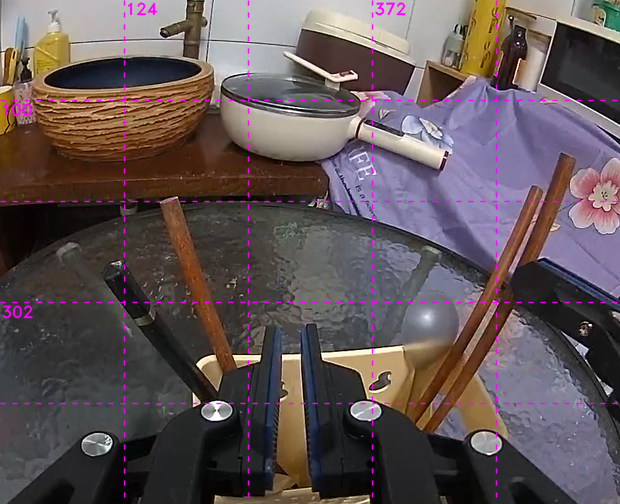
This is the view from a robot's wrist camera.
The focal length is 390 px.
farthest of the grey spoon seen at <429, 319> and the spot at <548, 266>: The grey spoon seen at <429, 319>
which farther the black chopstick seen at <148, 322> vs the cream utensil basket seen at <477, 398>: The cream utensil basket
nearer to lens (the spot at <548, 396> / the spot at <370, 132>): The spot at <548, 396>
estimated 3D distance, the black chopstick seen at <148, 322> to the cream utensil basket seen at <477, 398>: 16.5 centimeters
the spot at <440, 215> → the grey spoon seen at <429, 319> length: 57.1 centimeters
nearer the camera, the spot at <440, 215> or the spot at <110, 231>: The spot at <110, 231>
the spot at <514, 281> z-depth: 14.1 centimeters
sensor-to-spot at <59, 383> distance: 29.0 centimeters
